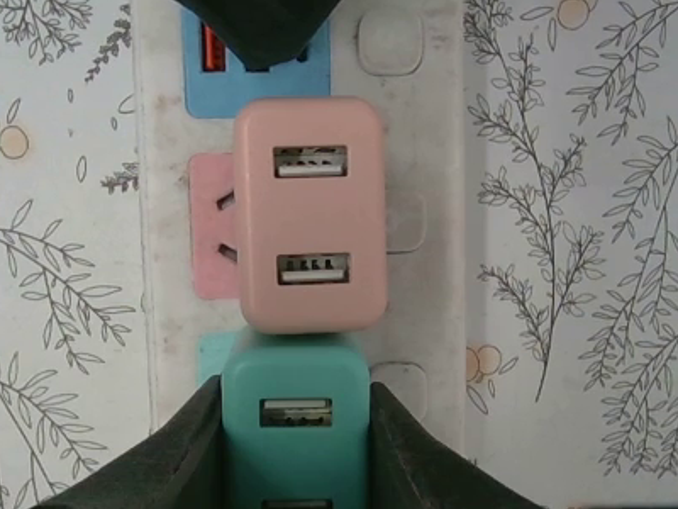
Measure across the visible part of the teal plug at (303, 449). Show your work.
Real size ~ 2.4 cm
Opposite edges: (227, 449), (366, 449)
Apparent size = 366 - 227 = 139 px
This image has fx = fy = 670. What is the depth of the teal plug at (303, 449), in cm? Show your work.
Depth = focal length * real size / apparent size = 670 * 2.4 / 139 = 11.6 cm
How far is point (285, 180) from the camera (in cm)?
11.1
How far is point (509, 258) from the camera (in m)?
0.194
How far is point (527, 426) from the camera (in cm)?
20.0
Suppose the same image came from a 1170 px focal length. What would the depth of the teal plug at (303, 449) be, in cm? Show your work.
Depth = focal length * real size / apparent size = 1170 * 2.4 / 139 = 20.2 cm
